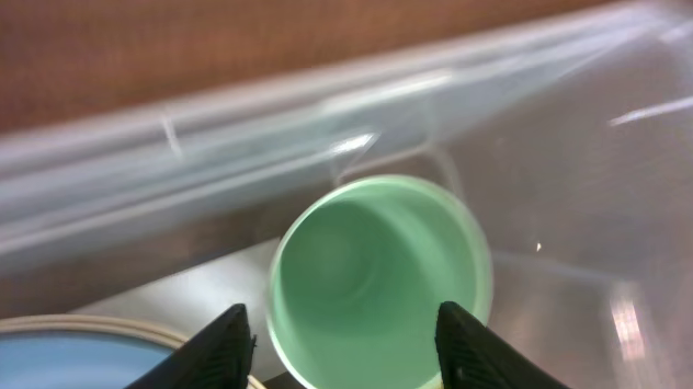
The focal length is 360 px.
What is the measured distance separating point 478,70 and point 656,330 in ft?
0.803

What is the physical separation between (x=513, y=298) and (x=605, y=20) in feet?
0.763

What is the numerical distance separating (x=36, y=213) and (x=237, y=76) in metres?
0.122

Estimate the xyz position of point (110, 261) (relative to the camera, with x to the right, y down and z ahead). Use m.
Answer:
(-0.120, 0.034, 0.179)

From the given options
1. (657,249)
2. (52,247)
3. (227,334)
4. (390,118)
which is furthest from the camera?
(657,249)

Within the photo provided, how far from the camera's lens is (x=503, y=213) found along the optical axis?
0.800 ft

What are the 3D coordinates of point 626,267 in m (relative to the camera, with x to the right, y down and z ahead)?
(0.215, 0.056, 0.270)

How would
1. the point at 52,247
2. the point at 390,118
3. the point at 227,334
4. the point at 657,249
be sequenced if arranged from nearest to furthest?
the point at 227,334, the point at 52,247, the point at 390,118, the point at 657,249

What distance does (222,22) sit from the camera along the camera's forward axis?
0.202m

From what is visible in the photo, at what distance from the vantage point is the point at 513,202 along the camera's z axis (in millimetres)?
247

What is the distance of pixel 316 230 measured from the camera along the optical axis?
205mm

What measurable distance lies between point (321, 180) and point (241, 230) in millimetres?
54

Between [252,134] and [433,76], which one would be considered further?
[433,76]

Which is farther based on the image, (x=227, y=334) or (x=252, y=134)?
(x=252, y=134)

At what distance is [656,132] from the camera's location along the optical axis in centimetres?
28.8

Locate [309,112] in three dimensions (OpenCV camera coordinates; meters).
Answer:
(-0.022, -0.049, 0.212)

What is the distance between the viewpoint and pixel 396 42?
0.757 ft

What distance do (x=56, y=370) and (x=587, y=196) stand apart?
0.323 m

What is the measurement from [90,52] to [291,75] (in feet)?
0.341

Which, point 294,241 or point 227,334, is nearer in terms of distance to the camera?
point 227,334

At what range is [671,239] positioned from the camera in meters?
0.284

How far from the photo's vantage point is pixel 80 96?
181 mm

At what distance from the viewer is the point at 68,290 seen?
0.572 feet
